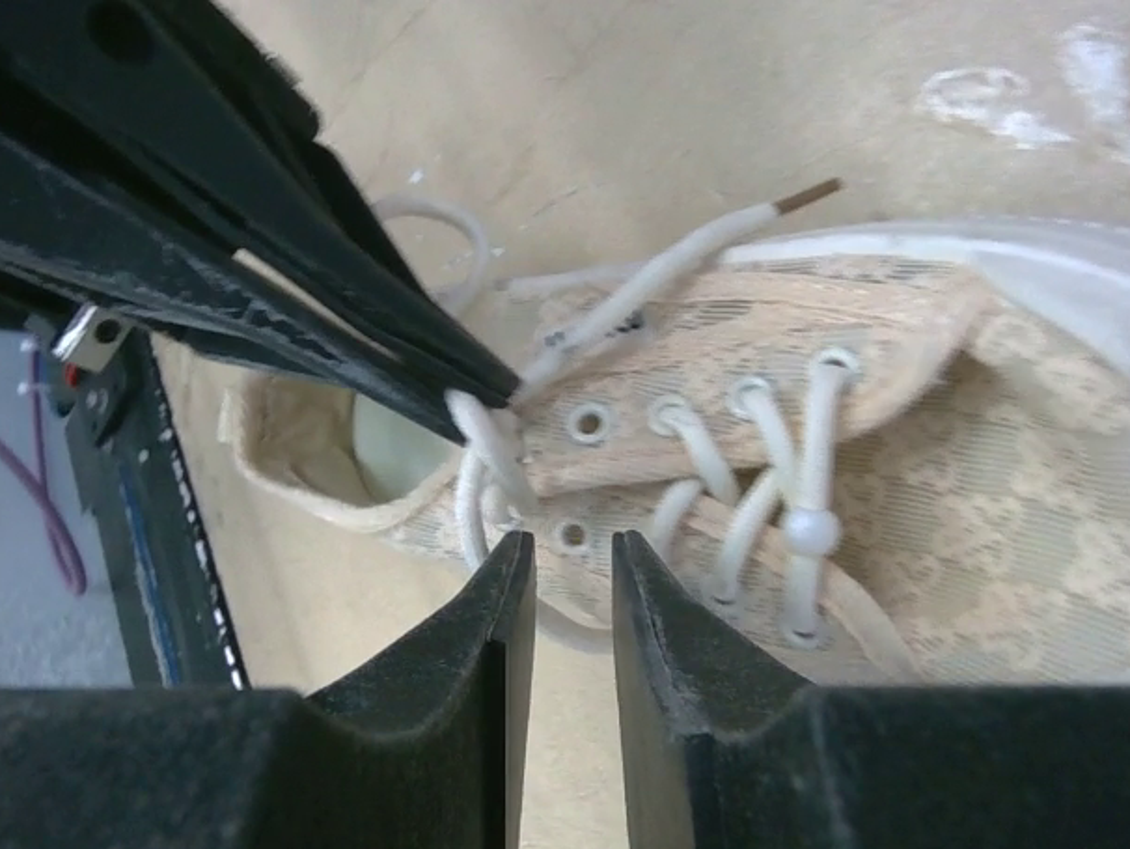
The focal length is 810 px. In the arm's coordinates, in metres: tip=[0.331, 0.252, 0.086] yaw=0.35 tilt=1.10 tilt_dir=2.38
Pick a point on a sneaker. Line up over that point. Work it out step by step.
Sneaker: pixel (987, 448)
Going straight down, the gripper lands at: (766, 527)
Error right in the image ≈ 0.062 m
Error up in the image ≈ 0.017 m
Image right, in the arm's axes = (cos(yaw), sin(yaw)) = (cos(0.35), sin(0.35)) = (0.939, 0.343)
Image up, in the arm's axes = (-sin(yaw), cos(yaw)) = (-0.343, 0.939)
Move = error right × image right + error up × image up = 0.062 × (0.939, 0.343) + 0.017 × (-0.343, 0.939) = (0.052, 0.037) m
Target = tip + move = (0.331, 0.252) + (0.052, 0.037) = (0.383, 0.289) m
Length of the move = √(0.052² + 0.037²) = 0.064 m
Lined up before moving (within 0.02 m)? 0.064 ≥ 0.02, so no
